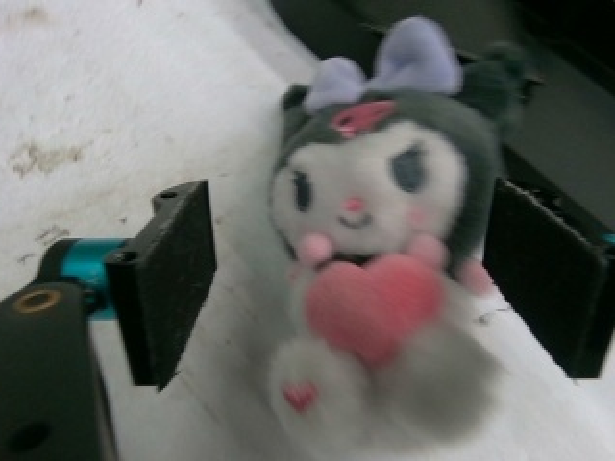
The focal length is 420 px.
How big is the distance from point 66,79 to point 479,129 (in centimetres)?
15.2

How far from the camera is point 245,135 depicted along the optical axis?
16.7cm

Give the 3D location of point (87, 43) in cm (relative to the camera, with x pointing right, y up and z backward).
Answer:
(-9.1, 7.8, -17.3)

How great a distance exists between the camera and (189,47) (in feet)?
0.604

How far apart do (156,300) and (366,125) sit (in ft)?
0.190

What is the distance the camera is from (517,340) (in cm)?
14.7

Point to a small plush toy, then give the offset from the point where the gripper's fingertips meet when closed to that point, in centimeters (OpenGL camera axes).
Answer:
(371, 241), offset (0.3, 0.4, 2.2)

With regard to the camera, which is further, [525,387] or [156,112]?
[156,112]

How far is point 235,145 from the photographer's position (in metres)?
0.163

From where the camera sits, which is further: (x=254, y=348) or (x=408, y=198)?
(x=254, y=348)

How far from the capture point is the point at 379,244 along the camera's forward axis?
0.091 meters

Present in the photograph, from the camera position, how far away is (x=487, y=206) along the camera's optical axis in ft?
0.322

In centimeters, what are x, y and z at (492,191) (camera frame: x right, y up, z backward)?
(4.4, 0.9, -9.9)

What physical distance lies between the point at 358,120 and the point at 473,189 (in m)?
0.031

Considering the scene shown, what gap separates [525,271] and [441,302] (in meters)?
0.021

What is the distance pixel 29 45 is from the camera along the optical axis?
16.7 centimetres

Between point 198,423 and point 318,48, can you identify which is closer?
point 198,423

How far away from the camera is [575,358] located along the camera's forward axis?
7.5 cm
